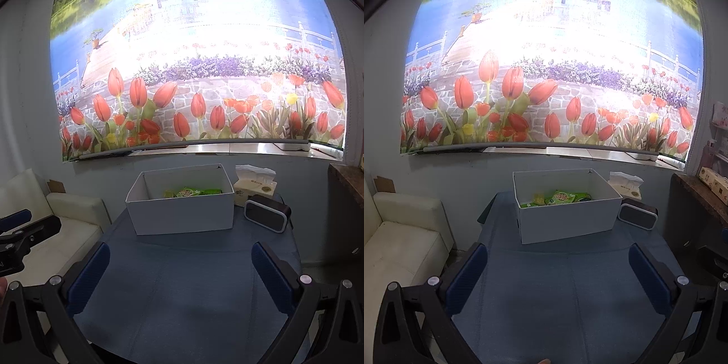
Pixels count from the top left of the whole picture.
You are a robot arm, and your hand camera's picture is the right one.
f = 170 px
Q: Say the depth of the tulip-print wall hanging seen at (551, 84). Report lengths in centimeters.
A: 55.8 centimeters
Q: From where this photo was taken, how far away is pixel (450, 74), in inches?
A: 19.7 inches
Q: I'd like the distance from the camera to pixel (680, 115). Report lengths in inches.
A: 24.0 inches
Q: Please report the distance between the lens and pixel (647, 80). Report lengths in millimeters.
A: 536 millimeters
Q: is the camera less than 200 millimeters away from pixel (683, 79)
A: no
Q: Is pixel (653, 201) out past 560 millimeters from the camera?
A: yes
